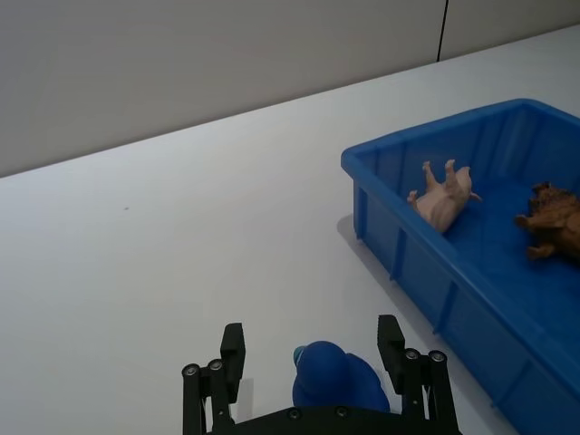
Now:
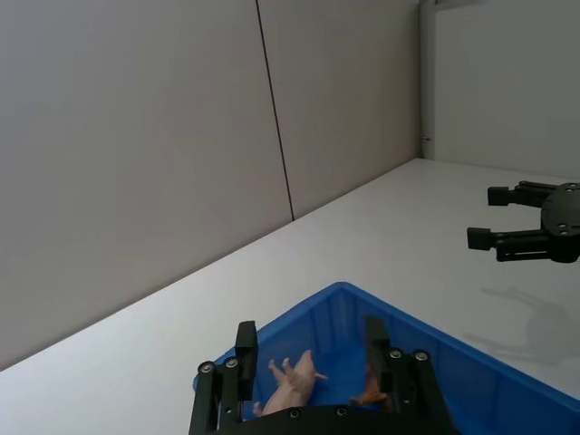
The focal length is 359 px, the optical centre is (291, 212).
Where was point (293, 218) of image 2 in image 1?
[438, 59]
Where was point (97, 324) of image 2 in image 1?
[219, 122]
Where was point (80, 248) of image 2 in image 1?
[213, 31]
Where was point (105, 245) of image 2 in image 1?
[238, 34]
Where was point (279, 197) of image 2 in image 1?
[429, 27]
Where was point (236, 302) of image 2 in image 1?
[366, 126]
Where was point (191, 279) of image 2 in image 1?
[316, 99]
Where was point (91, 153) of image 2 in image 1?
out of view
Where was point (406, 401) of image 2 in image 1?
on the gripper
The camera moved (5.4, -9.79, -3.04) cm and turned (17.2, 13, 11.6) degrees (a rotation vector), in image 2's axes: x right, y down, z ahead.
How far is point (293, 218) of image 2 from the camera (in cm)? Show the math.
Same point in image 1: (438, 59)
Lens distortion: small
Corrected for the turn = (438, 59) rotated by (-17.2, -13, -11.6) degrees = (323, 165)
Disparity in y = 165 - 218 = -53 px
Pixels from centre = 165 - 212 = -47 px
Depth = (focal length · move down - pixels from centre · move ahead) / disparity = (359 · (-9.79) - (-47) · (-3.04)) / (-53) = (-3514.61 - 142.88) / (-53) = -3657.49 / (-53) = 69.0 cm
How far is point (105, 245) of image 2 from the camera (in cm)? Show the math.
Same point in image 1: (238, 34)
Lens distortion: small
Corrected for the turn = (238, 34) rotated by (-17.2, -13, -11.6) degrees = (135, 168)
Disparity in y = 168 - 245 = -77 px
Pixels from centre = 168 - 212 = -44 px
Depth = (focal length · move down - pixels from centre · move ahead) / disparity = (359 · (-9.79) - (-44) · (-3.04)) / (-77) = (-3514.61 - 133.76) / (-77) = -3648.37 / (-77) = 47.4 cm
